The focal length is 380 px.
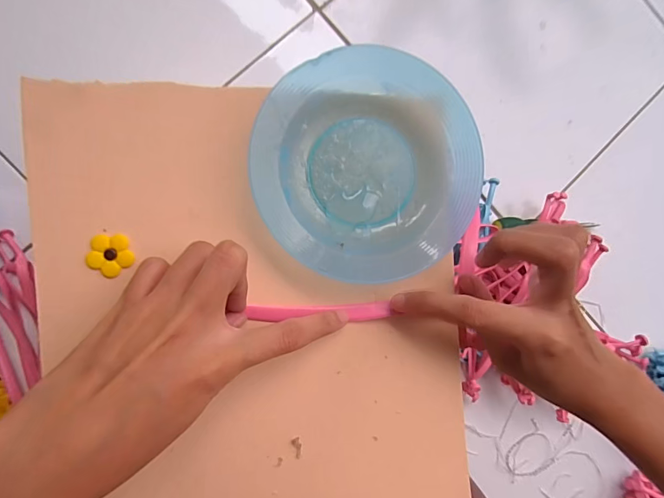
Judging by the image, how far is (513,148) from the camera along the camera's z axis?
21.37 inches

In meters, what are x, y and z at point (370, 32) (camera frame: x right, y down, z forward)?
(0.050, -0.282, 0.495)

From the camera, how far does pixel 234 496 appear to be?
21.8cm

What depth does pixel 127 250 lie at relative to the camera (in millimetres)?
214

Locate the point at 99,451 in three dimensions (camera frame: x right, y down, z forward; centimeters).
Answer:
(-9.2, 8.0, 15.0)

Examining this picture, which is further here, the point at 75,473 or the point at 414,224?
the point at 414,224

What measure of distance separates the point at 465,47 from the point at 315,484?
21.50 inches

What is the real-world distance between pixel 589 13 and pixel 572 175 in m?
0.219

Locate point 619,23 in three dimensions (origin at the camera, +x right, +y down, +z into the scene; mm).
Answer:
(387, -303, 511)

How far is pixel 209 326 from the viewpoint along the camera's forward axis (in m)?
0.178

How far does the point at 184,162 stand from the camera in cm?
22.3

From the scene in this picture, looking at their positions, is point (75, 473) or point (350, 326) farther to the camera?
point (350, 326)

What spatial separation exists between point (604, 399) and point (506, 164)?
40.8 cm

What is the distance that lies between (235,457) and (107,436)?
0.089 m

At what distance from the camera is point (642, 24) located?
1.713 feet

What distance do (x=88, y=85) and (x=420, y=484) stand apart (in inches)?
11.89

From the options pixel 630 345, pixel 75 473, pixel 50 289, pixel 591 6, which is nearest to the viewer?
pixel 75 473

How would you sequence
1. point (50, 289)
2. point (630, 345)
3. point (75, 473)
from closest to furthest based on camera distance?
1. point (75, 473)
2. point (50, 289)
3. point (630, 345)

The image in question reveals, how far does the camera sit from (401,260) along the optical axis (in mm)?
218

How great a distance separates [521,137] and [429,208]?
1.283ft

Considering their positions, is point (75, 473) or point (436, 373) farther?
point (436, 373)

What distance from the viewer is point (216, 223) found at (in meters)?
0.223

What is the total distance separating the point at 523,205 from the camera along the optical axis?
54.3cm
